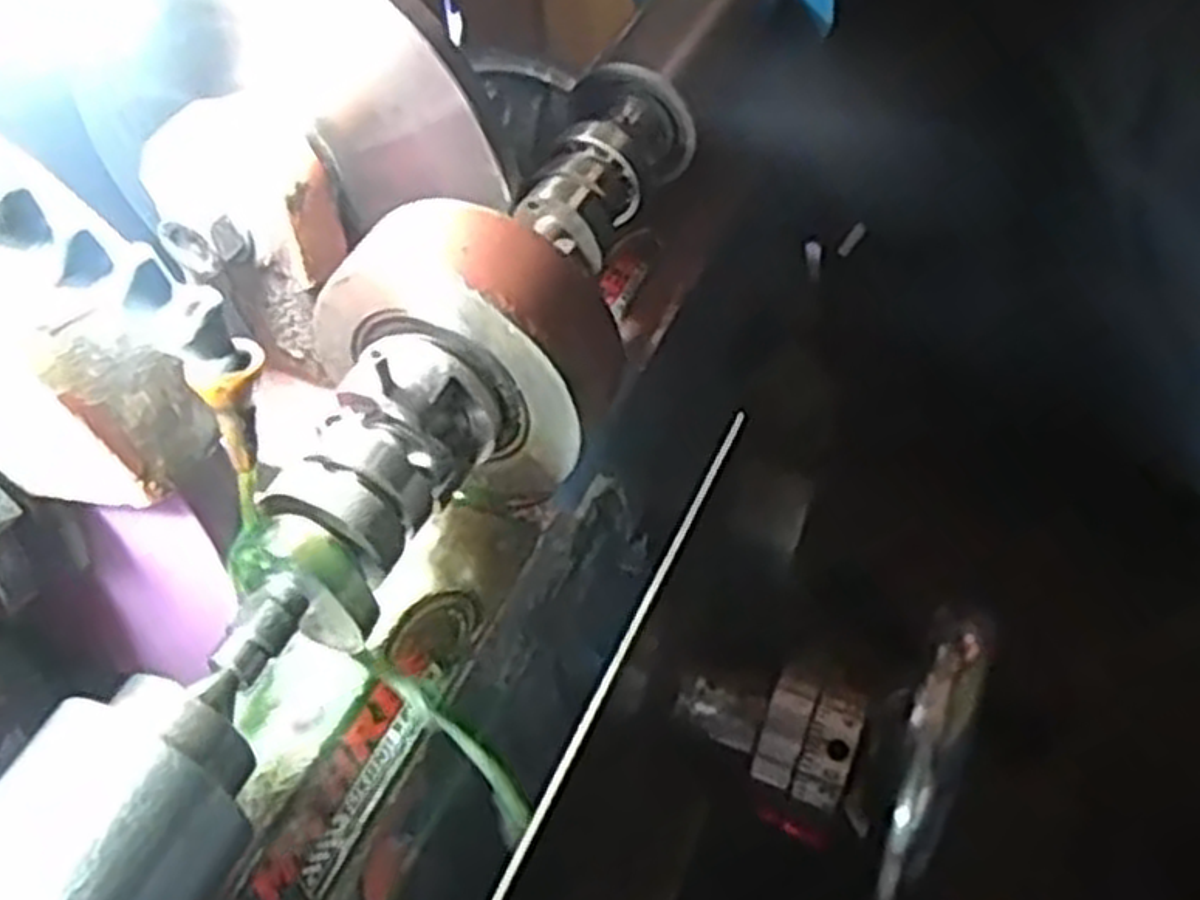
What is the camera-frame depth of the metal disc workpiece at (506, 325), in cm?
30.8
